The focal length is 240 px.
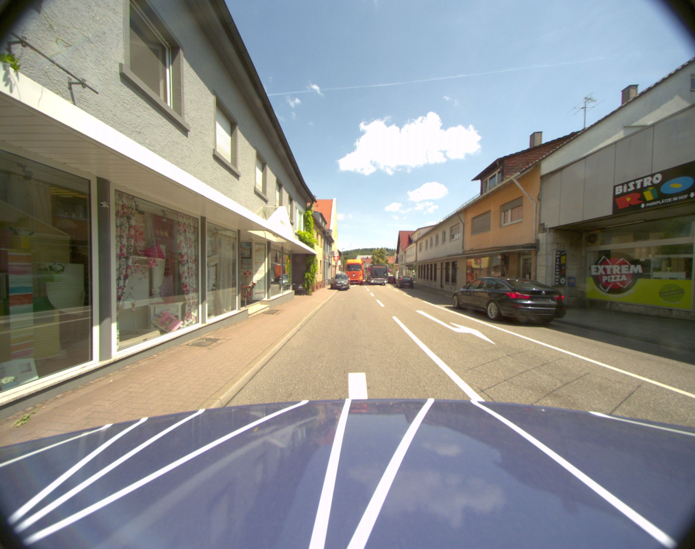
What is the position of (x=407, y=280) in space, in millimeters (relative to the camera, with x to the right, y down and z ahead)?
(6755, 355, 28150)

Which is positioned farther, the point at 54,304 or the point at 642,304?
the point at 642,304

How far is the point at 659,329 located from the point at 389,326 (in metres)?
7.80

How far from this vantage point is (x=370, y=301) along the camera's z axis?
14690 mm

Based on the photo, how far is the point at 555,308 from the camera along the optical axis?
6732mm

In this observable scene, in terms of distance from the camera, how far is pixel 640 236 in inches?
429

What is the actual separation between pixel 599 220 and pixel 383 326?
29.0 ft

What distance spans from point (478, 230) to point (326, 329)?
14669 mm

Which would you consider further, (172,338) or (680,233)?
(680,233)

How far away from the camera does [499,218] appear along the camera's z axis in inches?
577

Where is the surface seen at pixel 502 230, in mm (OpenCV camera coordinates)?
(9080, -2734, 14466)

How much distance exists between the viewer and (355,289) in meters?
26.4

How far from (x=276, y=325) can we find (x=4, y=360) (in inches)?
201

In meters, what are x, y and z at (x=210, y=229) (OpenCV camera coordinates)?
(-3.34, -1.15, 5.90)

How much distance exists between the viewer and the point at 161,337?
4740mm

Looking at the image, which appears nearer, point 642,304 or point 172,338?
point 172,338

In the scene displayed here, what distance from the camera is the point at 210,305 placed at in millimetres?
6666

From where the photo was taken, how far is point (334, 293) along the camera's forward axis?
71.0 ft

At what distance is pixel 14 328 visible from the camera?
2.75m

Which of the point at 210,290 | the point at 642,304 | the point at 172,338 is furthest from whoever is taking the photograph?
the point at 642,304

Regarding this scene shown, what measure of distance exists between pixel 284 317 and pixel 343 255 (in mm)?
57467

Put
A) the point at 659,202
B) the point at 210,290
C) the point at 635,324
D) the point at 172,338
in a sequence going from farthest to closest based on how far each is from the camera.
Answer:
the point at 635,324
the point at 659,202
the point at 210,290
the point at 172,338

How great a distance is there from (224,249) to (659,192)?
12.7 m
